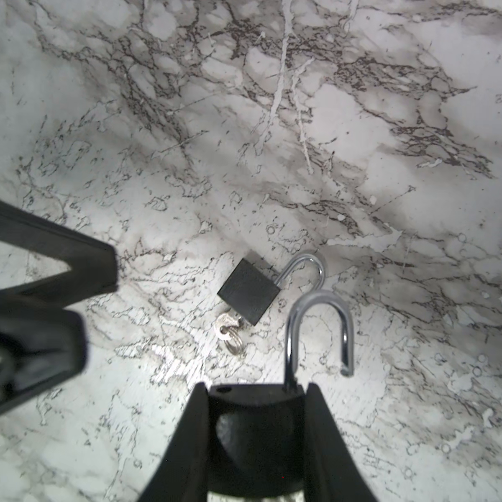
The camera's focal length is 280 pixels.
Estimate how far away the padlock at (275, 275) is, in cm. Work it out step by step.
True size ~ 6.4 cm
Endpoints: (227, 303), (314, 254)
Size in pixels = sqrt((314 - 227)**2 + (303 - 254)**2) = 100 px
Depth = focal length * true size / size in pixels = 280 * 6.4 / 100 = 17.9 cm
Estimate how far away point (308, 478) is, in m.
0.077
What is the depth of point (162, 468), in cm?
6.1
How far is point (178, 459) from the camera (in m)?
0.063
